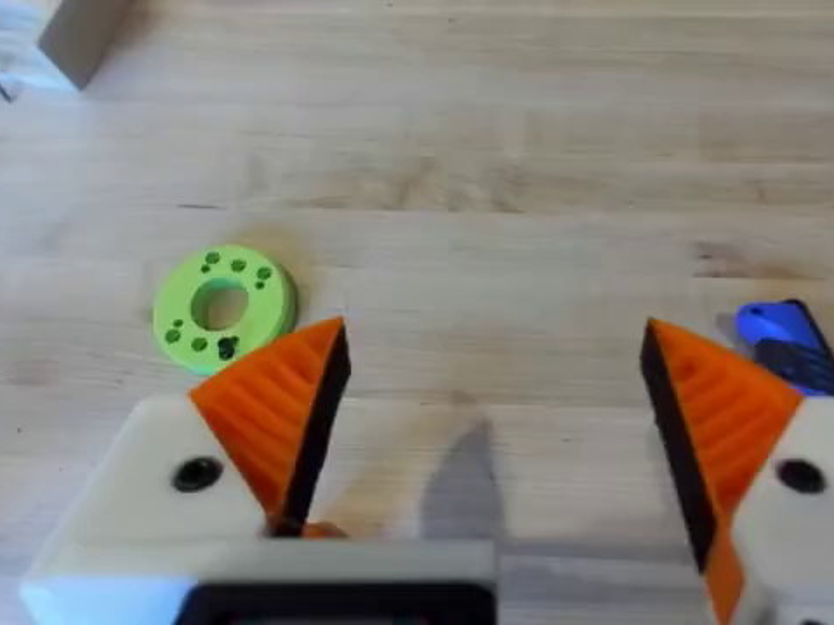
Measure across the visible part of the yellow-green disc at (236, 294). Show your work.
Real size ≈ 9.0 cm
Edges: (157, 339), (281, 270)
Size in pixels = √((281 - 157)² + (339 - 270)²) = 142 px
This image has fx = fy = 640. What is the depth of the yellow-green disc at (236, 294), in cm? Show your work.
Depth = focal length · real size / size in pixels = 640 · 9.0 / 142 = 40.6 cm
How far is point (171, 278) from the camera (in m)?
0.425
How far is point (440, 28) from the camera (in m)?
0.520
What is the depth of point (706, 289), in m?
0.432
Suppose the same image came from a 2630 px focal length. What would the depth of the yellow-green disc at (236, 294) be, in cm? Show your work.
Depth = focal length · real size / size in pixels = 2630 · 9.0 / 142 = 166.7 cm
